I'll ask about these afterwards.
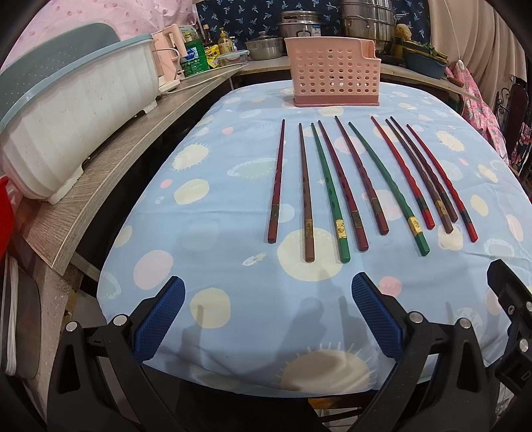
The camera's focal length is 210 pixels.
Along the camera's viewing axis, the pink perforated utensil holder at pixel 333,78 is 308 millimetres out.
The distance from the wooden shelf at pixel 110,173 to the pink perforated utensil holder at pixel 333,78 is 402 millimetres.
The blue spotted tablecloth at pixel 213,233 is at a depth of 195 millimetres.
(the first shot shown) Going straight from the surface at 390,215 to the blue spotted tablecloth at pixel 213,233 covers 176 millimetres.
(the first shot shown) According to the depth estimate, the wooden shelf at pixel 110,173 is 199 millimetres from the camera.
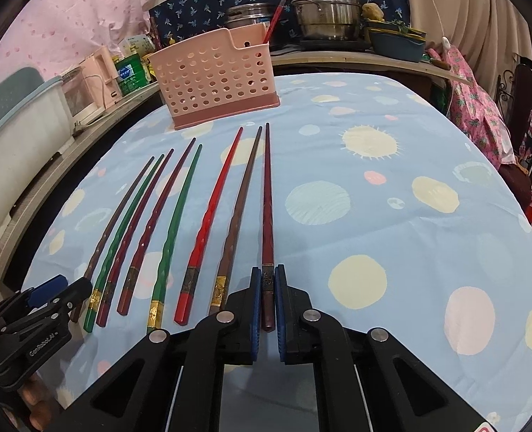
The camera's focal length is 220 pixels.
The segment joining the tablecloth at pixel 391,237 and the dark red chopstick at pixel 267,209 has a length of 93 millimetres.
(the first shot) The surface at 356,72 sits 293 millimetres from the camera.
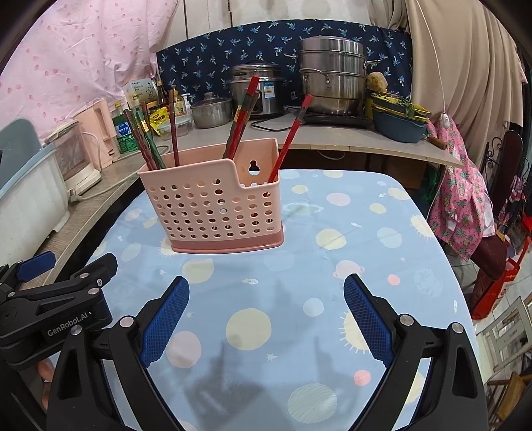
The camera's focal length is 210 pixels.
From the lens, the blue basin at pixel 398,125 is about 548 millimetres away.
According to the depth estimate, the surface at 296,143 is 563 millimetres from the camera.
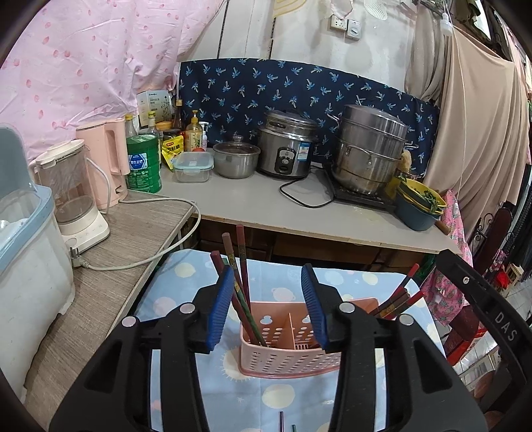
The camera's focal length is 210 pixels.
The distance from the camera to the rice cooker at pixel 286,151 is 753 millimetres.
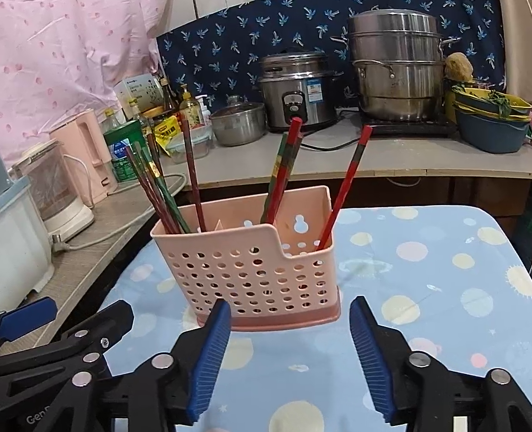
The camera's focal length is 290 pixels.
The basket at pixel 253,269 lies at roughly 281 millimetres from the camera.
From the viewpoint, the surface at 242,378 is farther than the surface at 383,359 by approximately 203 millimetres.
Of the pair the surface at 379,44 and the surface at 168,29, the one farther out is the surface at 168,29.
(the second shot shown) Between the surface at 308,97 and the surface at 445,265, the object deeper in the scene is the surface at 308,97.
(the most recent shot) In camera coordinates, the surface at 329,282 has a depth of 291 millimetres.
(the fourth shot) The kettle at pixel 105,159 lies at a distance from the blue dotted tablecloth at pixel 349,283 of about 702 millimetres.
